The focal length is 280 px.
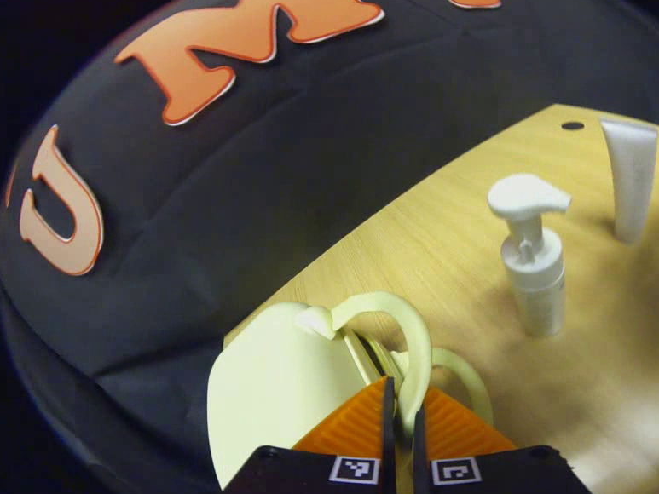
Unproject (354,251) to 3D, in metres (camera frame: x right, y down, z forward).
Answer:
(0.049, 0.011, 0.547)

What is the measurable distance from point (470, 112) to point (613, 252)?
0.459 m

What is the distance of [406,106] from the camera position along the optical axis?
1.474ft

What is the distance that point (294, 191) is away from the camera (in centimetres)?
51.4

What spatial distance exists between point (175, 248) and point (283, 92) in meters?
0.384

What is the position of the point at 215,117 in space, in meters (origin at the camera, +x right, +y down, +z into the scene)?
(-0.210, -0.250, 0.390)

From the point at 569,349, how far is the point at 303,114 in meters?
0.522

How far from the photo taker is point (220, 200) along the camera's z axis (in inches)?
18.90

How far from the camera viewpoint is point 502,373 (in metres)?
0.200

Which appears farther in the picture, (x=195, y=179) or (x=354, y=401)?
(x=195, y=179)

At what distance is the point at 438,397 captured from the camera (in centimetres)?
10.6

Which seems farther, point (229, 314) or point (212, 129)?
point (229, 314)

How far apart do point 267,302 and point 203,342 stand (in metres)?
0.251

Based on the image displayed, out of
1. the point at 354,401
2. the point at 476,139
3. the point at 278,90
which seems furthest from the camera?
the point at 476,139

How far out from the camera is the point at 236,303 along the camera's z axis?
626 mm

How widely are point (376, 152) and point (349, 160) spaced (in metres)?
0.054

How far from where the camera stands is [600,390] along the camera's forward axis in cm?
11.1

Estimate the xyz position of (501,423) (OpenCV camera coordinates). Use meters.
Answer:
(0.146, 0.185, 0.162)

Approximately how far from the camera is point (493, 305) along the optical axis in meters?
0.264

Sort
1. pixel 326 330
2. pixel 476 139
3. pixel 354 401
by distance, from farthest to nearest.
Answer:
pixel 476 139 → pixel 326 330 → pixel 354 401

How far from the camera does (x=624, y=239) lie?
167 mm

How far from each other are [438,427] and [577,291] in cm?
24.1

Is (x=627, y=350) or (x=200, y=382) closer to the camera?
(x=627, y=350)
